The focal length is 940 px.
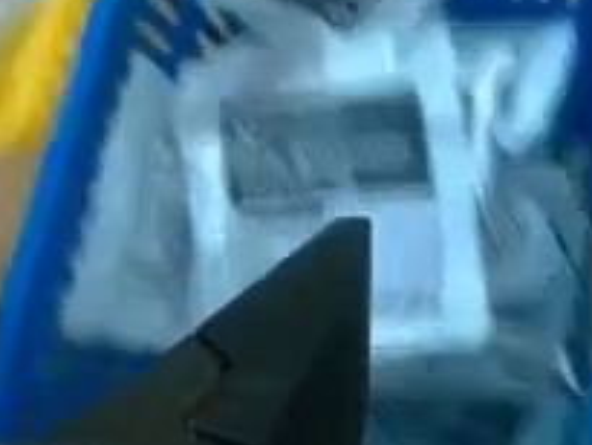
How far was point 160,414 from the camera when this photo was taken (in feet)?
0.217

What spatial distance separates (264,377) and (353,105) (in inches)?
4.18

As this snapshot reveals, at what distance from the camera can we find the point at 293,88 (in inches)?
6.76

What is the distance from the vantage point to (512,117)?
0.179 meters

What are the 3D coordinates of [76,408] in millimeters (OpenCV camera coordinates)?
(-42, 36, 196)

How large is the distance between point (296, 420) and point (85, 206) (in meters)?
0.129

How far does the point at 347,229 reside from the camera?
4.08 inches

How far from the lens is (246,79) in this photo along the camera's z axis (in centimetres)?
17.6

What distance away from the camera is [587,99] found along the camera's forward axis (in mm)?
201

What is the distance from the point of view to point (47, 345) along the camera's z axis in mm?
186

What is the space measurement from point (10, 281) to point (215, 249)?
37mm

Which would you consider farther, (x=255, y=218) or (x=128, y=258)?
(x=128, y=258)

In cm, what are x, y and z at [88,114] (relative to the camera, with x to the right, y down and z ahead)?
(-4.0, -2.1, 18.6)

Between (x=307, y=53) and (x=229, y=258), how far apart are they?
0.041 metres

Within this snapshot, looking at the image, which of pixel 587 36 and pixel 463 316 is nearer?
pixel 463 316

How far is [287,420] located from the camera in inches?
2.57

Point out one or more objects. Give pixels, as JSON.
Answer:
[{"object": "white packet", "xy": [379, 212]}]
